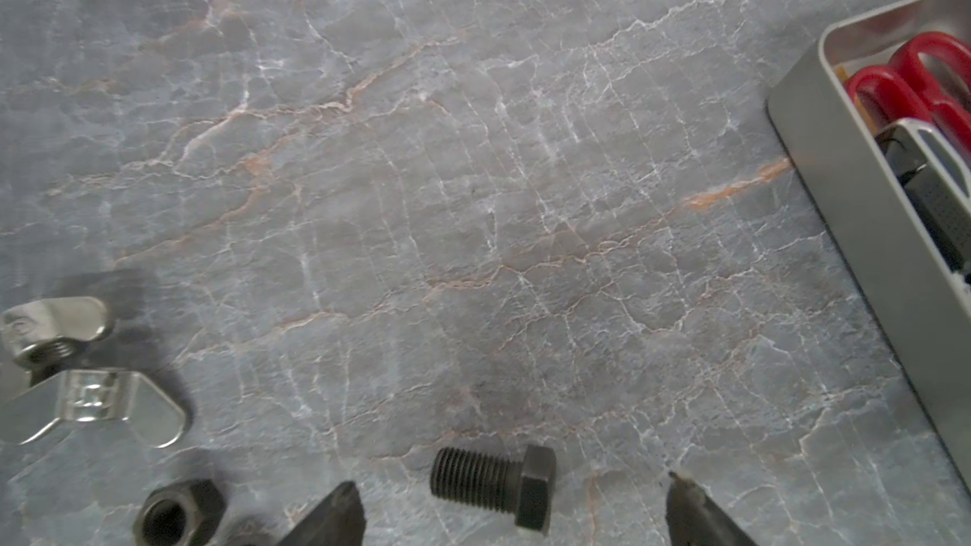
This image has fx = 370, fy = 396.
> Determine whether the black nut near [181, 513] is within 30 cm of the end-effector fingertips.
Yes
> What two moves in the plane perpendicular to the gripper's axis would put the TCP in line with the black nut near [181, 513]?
11.3 cm to the left / 3.3 cm down
